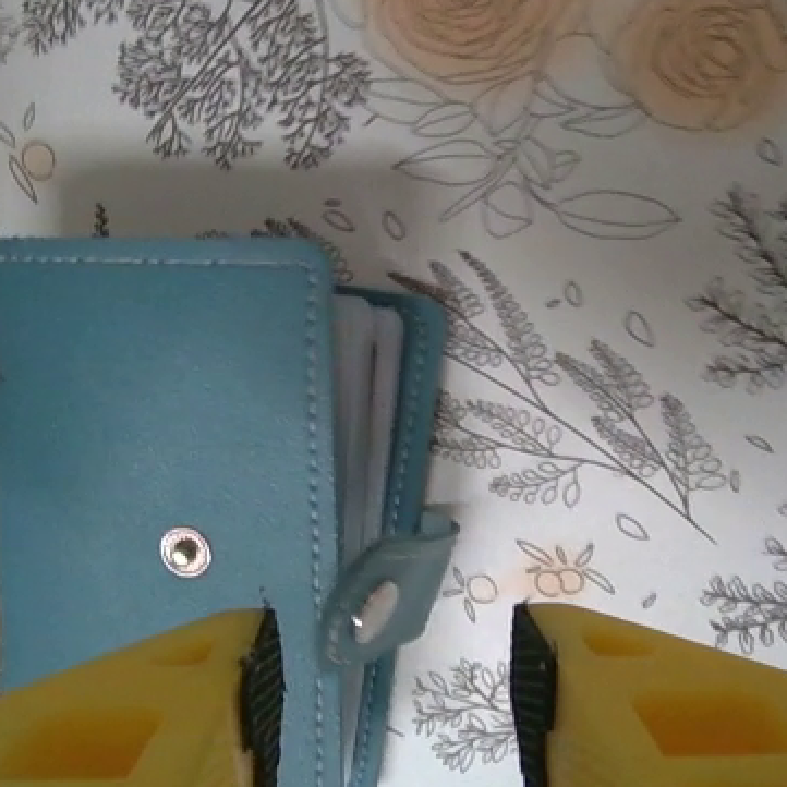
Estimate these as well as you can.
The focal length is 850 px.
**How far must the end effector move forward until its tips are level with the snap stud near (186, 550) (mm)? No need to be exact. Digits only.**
43

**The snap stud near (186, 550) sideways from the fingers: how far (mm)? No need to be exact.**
left 34

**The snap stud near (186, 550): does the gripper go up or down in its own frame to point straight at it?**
down

